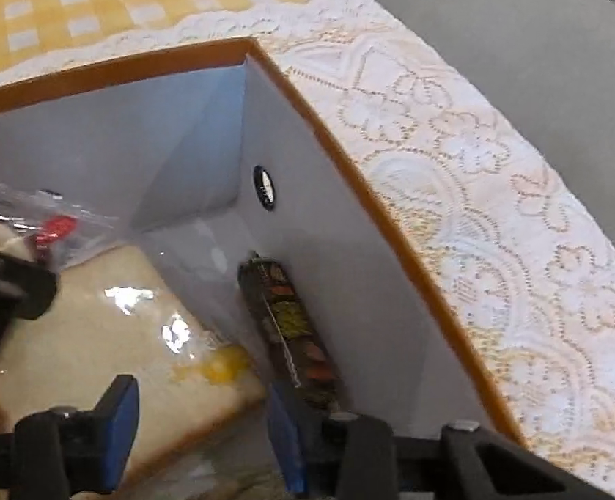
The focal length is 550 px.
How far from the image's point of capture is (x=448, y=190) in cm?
35.8

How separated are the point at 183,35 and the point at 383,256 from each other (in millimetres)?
321

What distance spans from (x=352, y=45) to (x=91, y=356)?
348mm

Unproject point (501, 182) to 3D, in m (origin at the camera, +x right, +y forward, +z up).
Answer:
(0.139, 0.372, 0.047)

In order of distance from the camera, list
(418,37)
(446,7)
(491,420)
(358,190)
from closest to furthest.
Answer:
(491,420)
(358,190)
(418,37)
(446,7)

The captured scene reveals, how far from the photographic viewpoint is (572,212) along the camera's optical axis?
1.203 ft

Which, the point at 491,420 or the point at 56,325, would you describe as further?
the point at 56,325

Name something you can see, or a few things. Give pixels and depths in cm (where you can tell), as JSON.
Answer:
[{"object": "snack packet", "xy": [38, 220]}, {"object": "snack stick", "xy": [291, 330], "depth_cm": 24.5}]

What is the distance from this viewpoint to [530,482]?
76 millimetres

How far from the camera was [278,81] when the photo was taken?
0.711 ft

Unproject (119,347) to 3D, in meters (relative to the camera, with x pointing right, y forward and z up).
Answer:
(-0.074, 0.206, -0.039)

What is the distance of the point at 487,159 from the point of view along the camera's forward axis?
383 millimetres

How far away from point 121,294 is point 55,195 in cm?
6.2

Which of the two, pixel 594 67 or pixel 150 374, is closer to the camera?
pixel 150 374

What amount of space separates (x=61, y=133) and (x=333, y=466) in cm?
19.0

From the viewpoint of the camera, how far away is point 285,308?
25.1 cm

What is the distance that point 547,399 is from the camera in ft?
0.904

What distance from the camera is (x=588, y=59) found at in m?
0.517
